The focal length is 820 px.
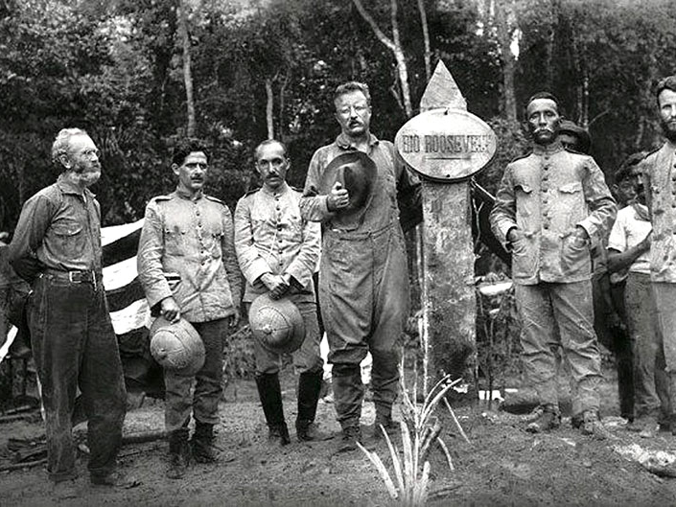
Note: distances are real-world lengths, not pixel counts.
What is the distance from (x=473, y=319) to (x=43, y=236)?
2.68 metres

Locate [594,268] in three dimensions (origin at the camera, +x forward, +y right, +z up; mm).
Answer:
(6639, 2095, -126)

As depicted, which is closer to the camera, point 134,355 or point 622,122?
point 134,355

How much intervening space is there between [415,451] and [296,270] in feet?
6.47

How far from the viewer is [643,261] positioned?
256 inches

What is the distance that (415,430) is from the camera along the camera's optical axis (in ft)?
13.4

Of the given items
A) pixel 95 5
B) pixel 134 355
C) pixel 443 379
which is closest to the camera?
pixel 443 379

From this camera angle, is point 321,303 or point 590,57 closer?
point 321,303

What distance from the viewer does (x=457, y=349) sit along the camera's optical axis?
16.4 ft

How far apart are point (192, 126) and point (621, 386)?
10479 mm

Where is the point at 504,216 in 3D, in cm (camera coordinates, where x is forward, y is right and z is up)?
(533, 109, 25)

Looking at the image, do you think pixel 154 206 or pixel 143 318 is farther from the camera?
pixel 143 318

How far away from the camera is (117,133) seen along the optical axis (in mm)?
13858

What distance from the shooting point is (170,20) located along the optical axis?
53.0ft

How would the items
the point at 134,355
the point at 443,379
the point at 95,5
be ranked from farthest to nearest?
the point at 95,5 > the point at 134,355 > the point at 443,379

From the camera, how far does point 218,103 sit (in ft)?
53.3

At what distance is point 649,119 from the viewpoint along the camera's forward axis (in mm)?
15866

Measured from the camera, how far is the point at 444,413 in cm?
492

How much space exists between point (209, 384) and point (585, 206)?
2.69 m

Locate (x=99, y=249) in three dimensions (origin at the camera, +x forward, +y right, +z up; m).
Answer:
(5.24, -1.53, 0.02)

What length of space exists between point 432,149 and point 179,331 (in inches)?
76.0

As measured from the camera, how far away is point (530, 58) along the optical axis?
16533 mm

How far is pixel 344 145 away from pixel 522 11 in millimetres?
12299
